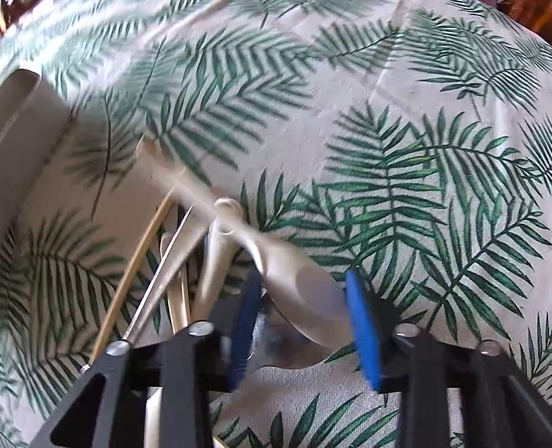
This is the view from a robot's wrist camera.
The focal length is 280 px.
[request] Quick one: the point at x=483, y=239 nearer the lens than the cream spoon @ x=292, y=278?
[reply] No.
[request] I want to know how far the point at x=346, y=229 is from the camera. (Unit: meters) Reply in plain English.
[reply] The camera is separated from the point at x=346, y=229 by 0.150 metres.
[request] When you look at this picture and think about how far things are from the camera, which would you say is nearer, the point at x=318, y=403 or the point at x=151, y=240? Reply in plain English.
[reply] Measured from the camera, the closer of the point at x=318, y=403 and the point at x=151, y=240 is the point at x=318, y=403.
